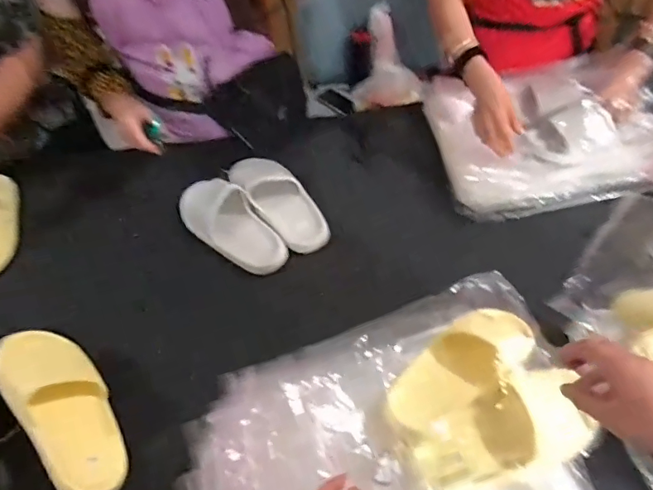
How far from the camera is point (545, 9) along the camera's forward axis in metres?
0.867

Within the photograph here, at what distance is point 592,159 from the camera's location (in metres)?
0.816

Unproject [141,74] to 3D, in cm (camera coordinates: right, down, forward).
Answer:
(-35.1, -32.5, 90.0)

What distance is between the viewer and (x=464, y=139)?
0.854m

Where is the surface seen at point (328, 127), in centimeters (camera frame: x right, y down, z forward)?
(0.7, -26.1, 102.7)

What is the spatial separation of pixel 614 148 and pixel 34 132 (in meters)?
1.145

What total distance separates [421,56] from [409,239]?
738 millimetres

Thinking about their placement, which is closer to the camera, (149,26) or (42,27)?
(149,26)

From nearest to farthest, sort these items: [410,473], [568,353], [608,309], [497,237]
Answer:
1. [568,353]
2. [410,473]
3. [608,309]
4. [497,237]

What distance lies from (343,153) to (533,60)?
0.443 meters

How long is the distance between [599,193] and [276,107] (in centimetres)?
65.7

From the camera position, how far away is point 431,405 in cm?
58.5

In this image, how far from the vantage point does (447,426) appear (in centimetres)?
57.6

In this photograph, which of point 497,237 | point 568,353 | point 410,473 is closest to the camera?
point 568,353

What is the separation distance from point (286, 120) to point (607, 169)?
0.636 m

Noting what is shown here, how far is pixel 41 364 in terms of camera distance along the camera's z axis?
65.8 centimetres

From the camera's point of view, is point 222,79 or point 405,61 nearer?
point 222,79

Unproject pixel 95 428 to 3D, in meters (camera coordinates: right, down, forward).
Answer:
(-0.305, 0.242, 0.629)

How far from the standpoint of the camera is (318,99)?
1548 mm

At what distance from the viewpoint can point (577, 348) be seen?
456 millimetres

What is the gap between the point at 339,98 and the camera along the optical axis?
1525 mm

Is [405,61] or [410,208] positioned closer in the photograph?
[410,208]
